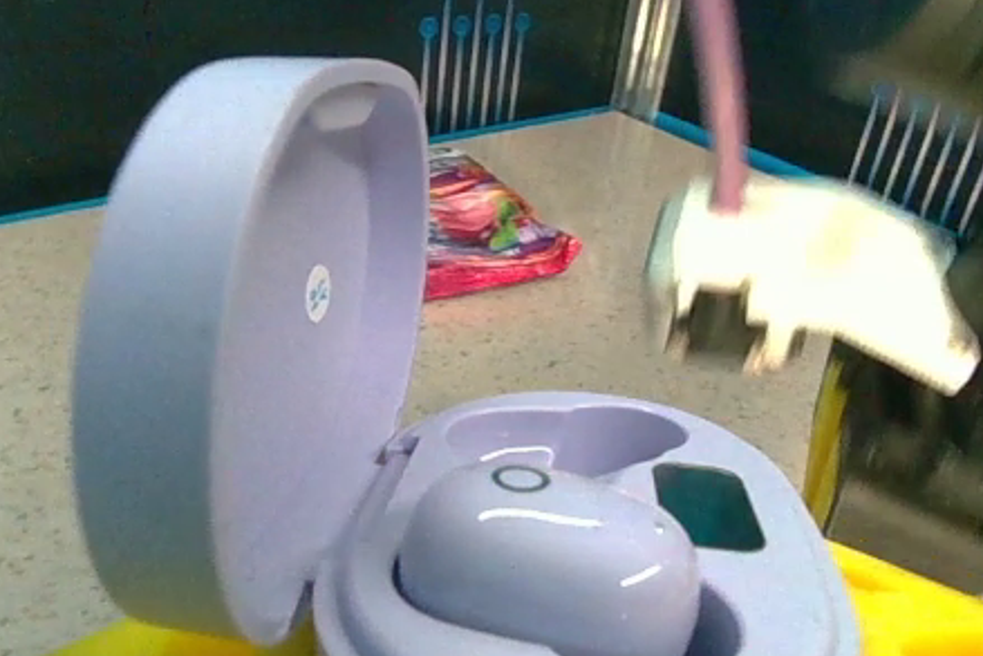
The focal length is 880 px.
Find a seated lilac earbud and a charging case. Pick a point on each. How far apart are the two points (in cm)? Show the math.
Seated lilac earbud: at (536, 554), depth ≈ 5.6 cm
Charging case: at (251, 475), depth ≈ 6.2 cm
Gap in the image plane ≈ 2.1 cm
Depth gap = 6.2 - 5.6 = 0.6 cm
Distance = √(gap in the image plane² + depth gap²) = √(2.1² + 0.6²) = 2.2 cm
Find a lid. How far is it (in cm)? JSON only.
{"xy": [307, 177], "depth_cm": 7.2}
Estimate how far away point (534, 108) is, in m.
0.86
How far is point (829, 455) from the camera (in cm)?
24.8
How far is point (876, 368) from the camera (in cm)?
22.3
